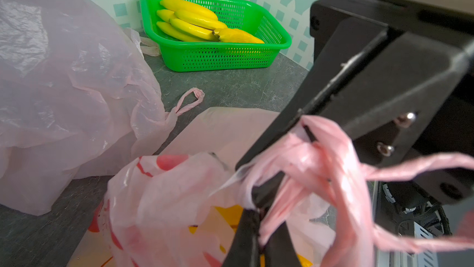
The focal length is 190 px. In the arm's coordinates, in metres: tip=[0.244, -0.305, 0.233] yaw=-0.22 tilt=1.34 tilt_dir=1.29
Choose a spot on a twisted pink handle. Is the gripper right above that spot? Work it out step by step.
Twisted pink handle: at (318, 164)
Going straight down, the gripper lands at: (262, 212)
Error right in the picture: about 0.006 m
Error up in the picture: about -0.006 m (as if seen from straight overhead; perspective puts the point's pixel above the landing spot)
Picture right, in the arm's axes = (cos(yaw), sin(yaw)) = (cos(-0.22), sin(-0.22)) = (0.976, -0.218)
Picture up, in the arm's axes = (-sin(yaw), cos(yaw)) = (0.218, 0.976)
Move = error right * picture right + error up * picture up = 0.006 * (0.976, -0.218) + (-0.006) * (0.218, 0.976) = (0.005, -0.007) m
Target = tip + move = (0.244, -0.305) + (0.005, -0.007) = (0.249, -0.312) m
Distance to move = sqrt(0.005^2 + (-0.007)^2) = 0.009 m
Lined up (within 0.02 m)? 0.009 < 0.02, so yes
